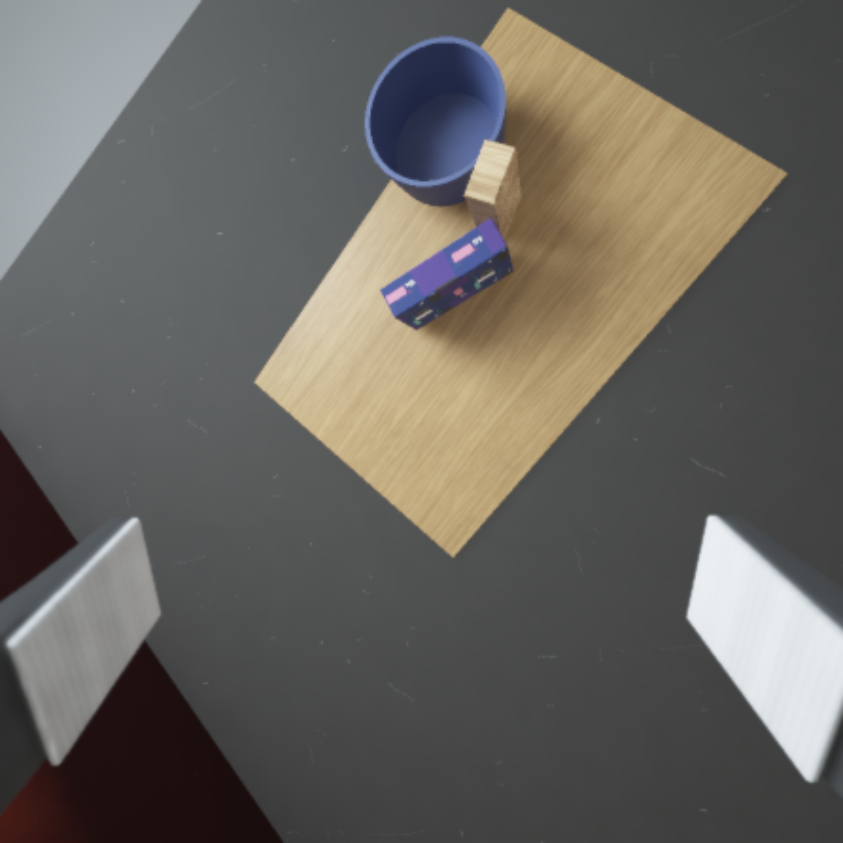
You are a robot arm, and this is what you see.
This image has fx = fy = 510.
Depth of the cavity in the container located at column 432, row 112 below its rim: 57 millimetres
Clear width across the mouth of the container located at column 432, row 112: 104 millimetres
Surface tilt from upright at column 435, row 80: 7°
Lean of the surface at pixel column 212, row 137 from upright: 90°
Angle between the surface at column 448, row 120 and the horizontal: 0°
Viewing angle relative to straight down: 13°
